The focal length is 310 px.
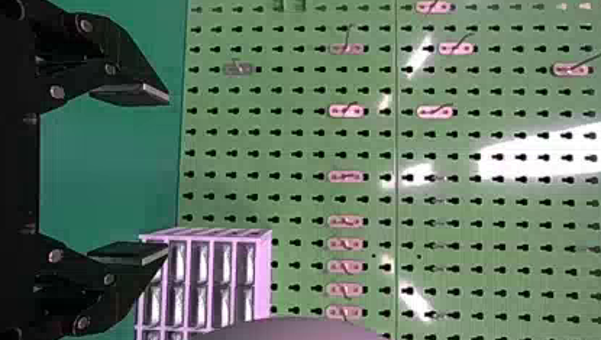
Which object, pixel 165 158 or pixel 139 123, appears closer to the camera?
pixel 139 123

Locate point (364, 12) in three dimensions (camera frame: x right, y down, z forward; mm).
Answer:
(148, -368, 727)

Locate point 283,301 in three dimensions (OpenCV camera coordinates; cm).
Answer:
(-3.8, 29.2, 68.7)

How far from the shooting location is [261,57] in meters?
0.733

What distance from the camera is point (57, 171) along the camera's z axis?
1.279 feet

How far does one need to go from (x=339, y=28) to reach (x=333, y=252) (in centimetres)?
52.8

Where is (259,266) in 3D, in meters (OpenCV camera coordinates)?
(-0.074, 0.178, 0.570)

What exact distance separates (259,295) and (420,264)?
0.355 metres

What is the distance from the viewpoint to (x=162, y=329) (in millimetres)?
546

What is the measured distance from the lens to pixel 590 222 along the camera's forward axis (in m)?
0.667

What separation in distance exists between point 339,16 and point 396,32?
13.6 cm

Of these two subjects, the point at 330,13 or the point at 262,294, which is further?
the point at 330,13

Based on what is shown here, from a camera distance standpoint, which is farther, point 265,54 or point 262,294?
point 265,54

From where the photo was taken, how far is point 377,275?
681 mm

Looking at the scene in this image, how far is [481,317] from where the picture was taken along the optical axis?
0.686 meters

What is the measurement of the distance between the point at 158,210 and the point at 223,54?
1.270ft

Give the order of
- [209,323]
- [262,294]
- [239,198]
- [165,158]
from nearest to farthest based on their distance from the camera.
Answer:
[209,323] < [262,294] < [165,158] < [239,198]

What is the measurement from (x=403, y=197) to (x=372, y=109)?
0.209m

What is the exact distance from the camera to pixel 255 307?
543 millimetres

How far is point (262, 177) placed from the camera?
2.326 feet

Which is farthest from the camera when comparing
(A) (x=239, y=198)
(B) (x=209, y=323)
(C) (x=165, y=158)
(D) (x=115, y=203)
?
(A) (x=239, y=198)

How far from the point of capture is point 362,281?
682 mm

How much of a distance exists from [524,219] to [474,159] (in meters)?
0.164
